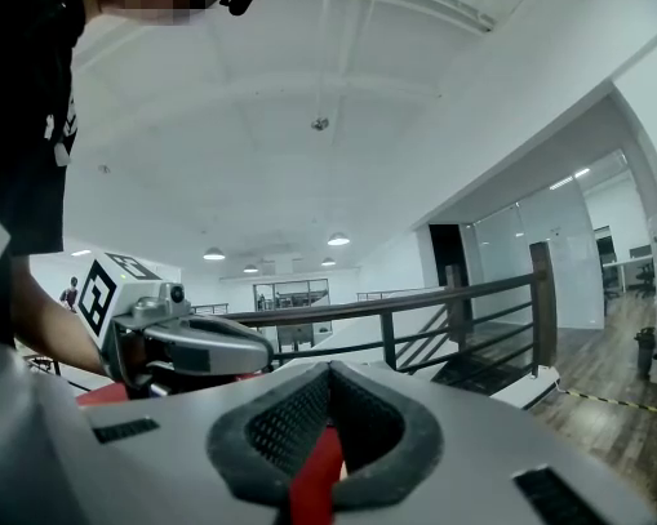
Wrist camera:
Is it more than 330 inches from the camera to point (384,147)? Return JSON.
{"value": false}
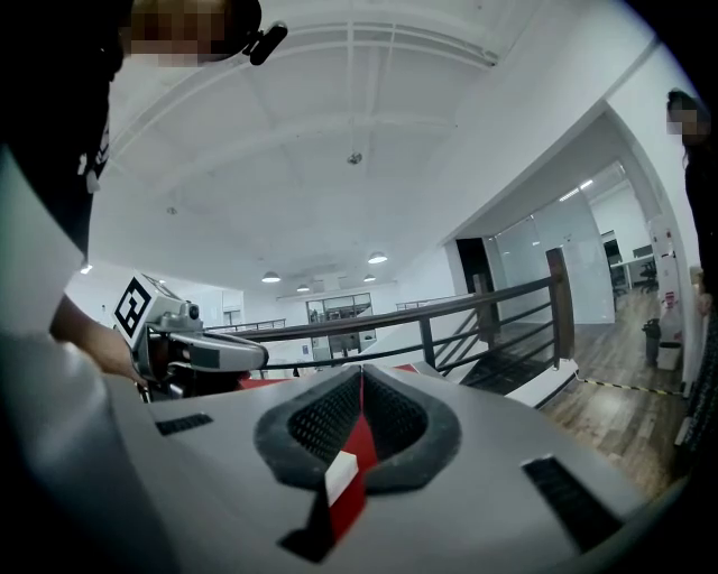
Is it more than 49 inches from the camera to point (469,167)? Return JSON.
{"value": true}
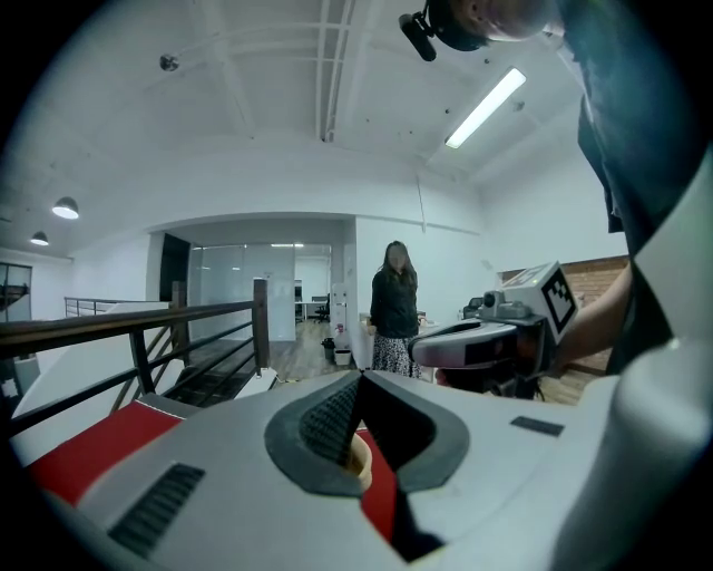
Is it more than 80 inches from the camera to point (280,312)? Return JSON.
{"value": true}
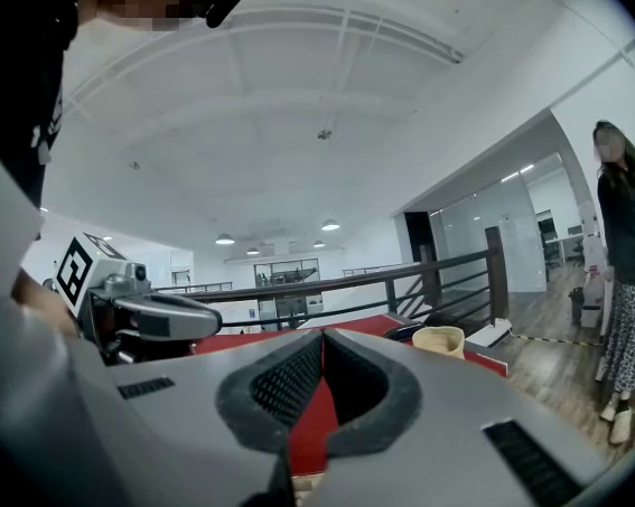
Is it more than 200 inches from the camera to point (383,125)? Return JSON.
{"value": false}
